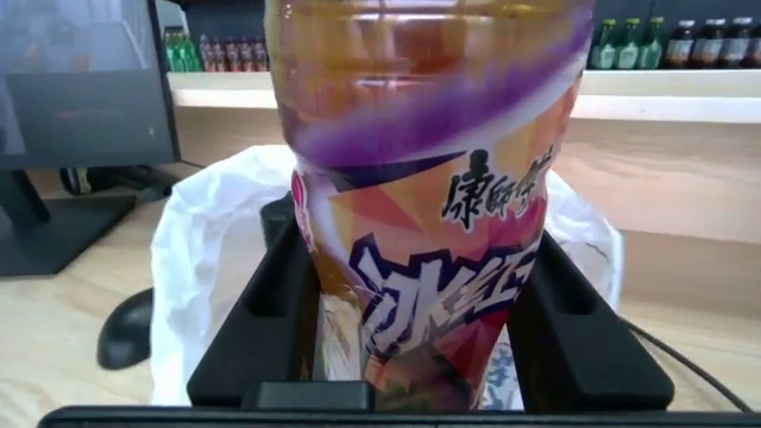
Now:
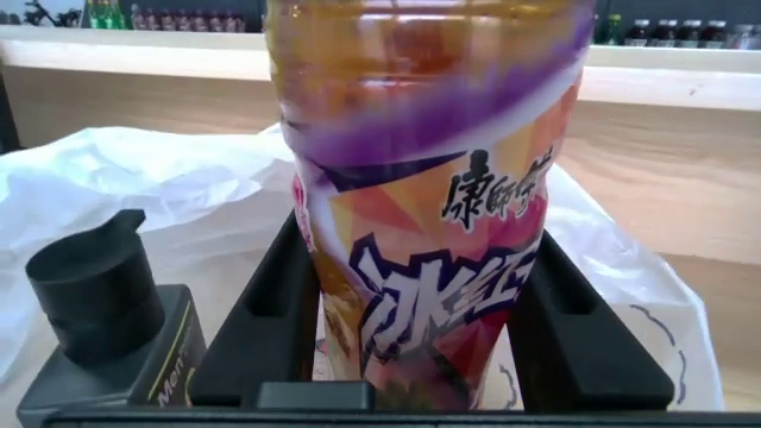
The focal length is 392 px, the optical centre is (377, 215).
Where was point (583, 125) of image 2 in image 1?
[581, 135]
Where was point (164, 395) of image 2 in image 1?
hidden
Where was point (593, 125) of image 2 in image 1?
[589, 135]
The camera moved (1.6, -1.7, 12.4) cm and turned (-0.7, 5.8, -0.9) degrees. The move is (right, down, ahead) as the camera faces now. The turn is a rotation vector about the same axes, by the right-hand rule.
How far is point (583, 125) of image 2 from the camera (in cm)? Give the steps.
Match in image 1: (581, 135)
Lens distortion: small
With the camera's turn undone = (581, 135) rotated by (0.7, -5.8, 0.9) degrees = (535, 137)
Shift in x = 535 − 583 = -48 px
Pixels from centre = 535 − 377 = 158 px
Depth = (focal length × move right − pixels from centre × move ahead) / shift = (392 × 1.6 − 158 × 12.4) / (-48) = (627.2 − 1959.2) / (-48) = -1332 / (-48) = 27.8 cm
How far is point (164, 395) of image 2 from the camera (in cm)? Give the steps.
Match in image 1: hidden, so can't triangulate
Depth by eye ≈ 12.5 cm
